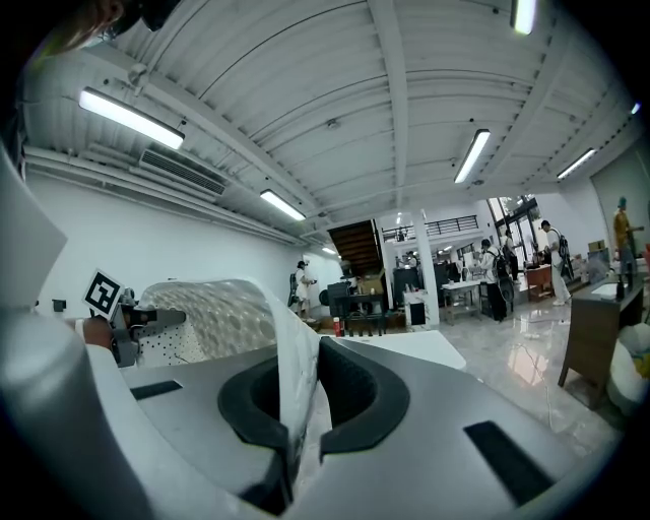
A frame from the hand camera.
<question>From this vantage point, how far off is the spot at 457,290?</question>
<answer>244.9 centimetres.</answer>
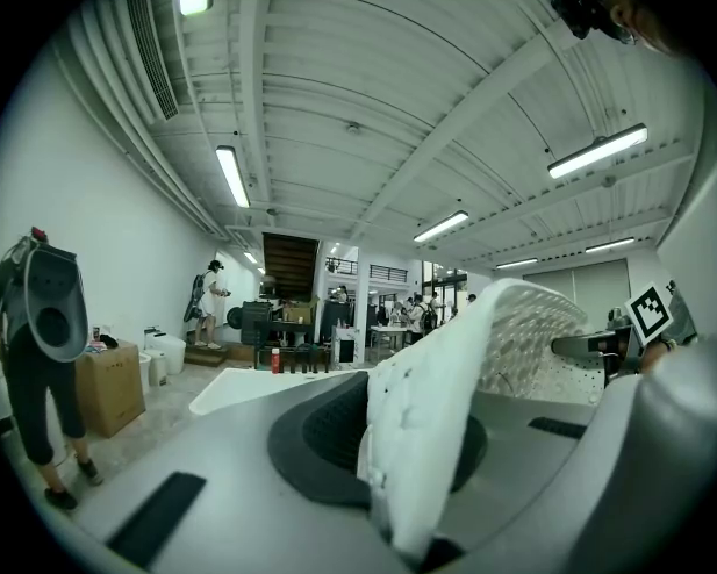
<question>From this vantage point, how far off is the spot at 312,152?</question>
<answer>168.5 centimetres.</answer>
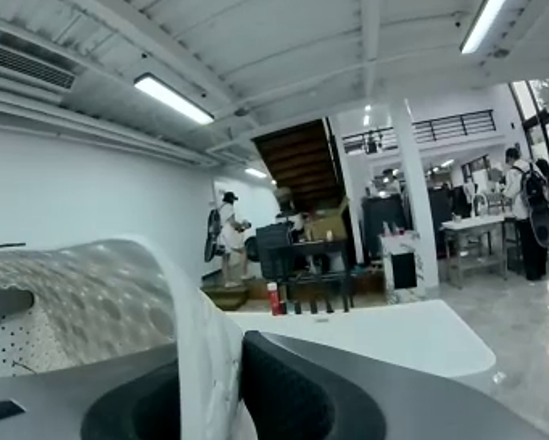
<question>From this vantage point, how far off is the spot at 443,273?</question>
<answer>301.2 centimetres.</answer>
